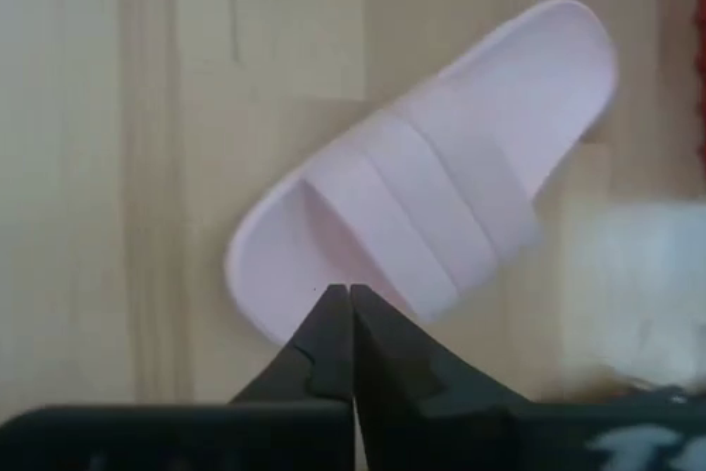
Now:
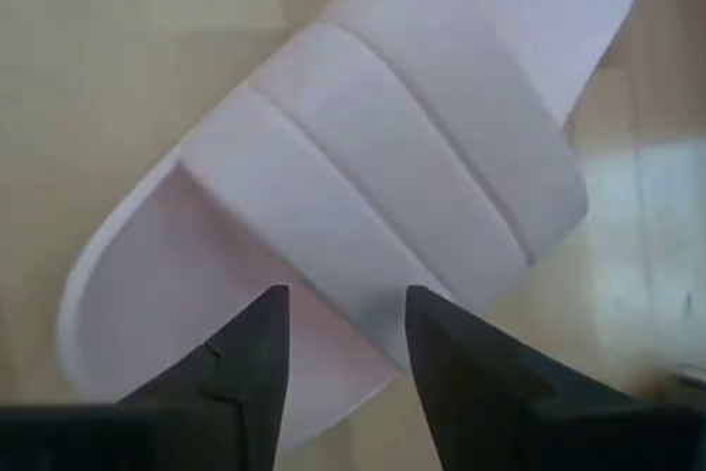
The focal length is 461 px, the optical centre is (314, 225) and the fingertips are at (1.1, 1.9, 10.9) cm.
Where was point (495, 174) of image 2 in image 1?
[484, 208]
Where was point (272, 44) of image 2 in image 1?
[358, 111]
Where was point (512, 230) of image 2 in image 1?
[489, 242]
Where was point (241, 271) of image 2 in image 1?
[332, 253]
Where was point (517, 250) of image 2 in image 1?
[492, 254]
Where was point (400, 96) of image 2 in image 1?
[430, 158]
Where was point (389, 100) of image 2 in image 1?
[426, 158]
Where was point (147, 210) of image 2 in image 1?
[282, 204]
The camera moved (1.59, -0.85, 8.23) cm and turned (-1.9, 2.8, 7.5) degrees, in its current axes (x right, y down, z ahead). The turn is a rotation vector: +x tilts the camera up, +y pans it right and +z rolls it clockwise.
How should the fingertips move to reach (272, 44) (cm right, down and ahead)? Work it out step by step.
Same point in image 1: (358, 111)
Lens distortion: small
Without the rotation = (358, 111) rotated by (1.9, -2.8, -7.5) degrees = (319, 92)
Shift in y = 92 - 44 = 48 px
Pixels from centre = 92 - 225 = -133 px
Depth = (focal length * move down - pixels from centre * move ahead) / shift = (461 * (-0.85) - (-133) * 8.23) / 48 = (-391.85 - (-1094.59)) / 48 = 702.74 / 48 = 14.6 cm
Right of the camera = (x - centre x) * depth / focal length = (272 - 314) * 14.6 / 461 = -1.3 cm
Down from the camera = (y - centre y) * depth / focal length = (44 - 225) * 14.6 / 461 = -5.7 cm
Offset = (right, down, depth) - fingertips = (-1.3, -5.7, 14.6) - (1.1, 1.9, 10.9) = (-2.4, -7.6, 3.7) cm
Between the fingers? no
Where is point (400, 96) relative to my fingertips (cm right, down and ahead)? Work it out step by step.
Same point in image 1: (430, 158)
Lens distortion: small
Without the rotation = (430, 158) rotated by (1.9, -2.8, -7.5) degrees = (396, 130)
Shift in y = 130 - 96 = 34 px
Pixels from centre = 130 - 225 = -95 px
Depth = (focal length * move down - pixels from centre * move ahead) / shift = (461 * (-0.85) - (-95) * 8.23) / 34 = (-391.85 - (-781.85)) / 34 = 390 / 34 = 11.5 cm
Right of the camera = (x - centre x) * depth / focal length = (400 - 314) * 11.5 / 461 = 2.1 cm
Down from the camera = (y - centre y) * depth / focal length = (96 - 225) * 11.5 / 461 = -3.2 cm
Offset = (right, down, depth) - fingertips = (2.1, -3.2, 11.5) - (1.1, 1.9, 10.9) = (1.0, -5.1, 0.6) cm
Between the fingers? no
